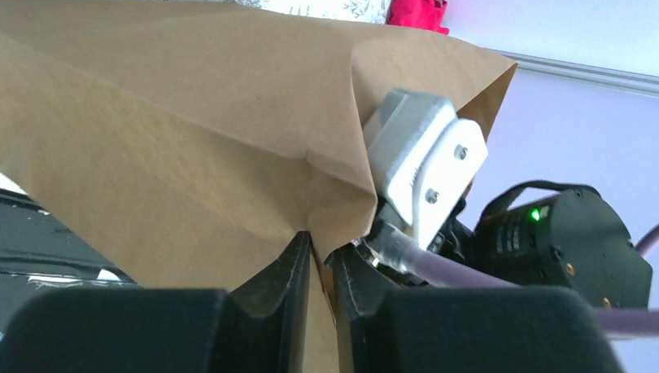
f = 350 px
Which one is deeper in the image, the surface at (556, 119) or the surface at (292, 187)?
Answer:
the surface at (556, 119)
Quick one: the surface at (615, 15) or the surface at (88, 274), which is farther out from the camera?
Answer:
the surface at (615, 15)
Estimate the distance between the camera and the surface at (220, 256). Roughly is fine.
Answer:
approx. 16 cm
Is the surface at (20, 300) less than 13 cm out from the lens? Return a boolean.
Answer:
false
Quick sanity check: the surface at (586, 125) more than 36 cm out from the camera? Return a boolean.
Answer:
true
